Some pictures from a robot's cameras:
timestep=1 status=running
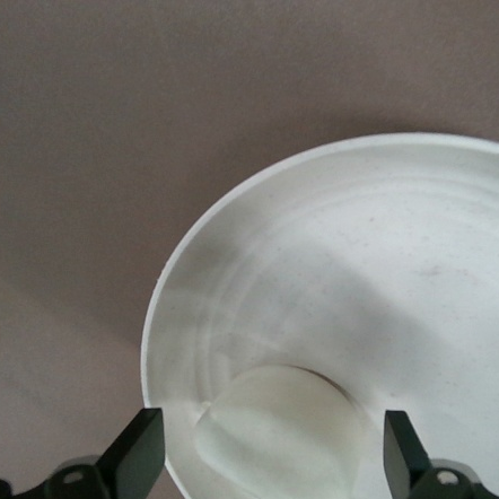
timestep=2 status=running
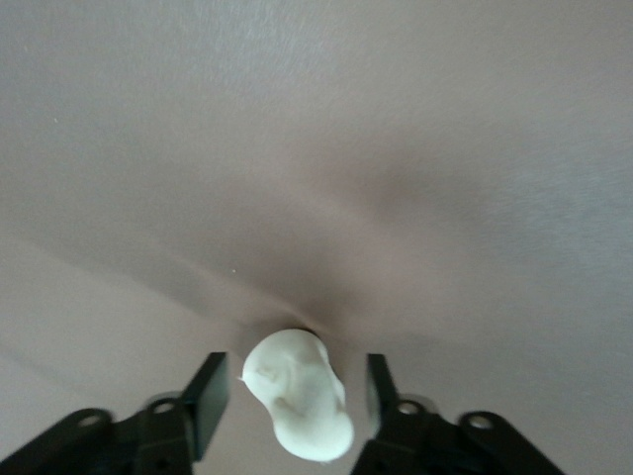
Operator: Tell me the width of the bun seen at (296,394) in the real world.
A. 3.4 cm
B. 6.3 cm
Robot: A
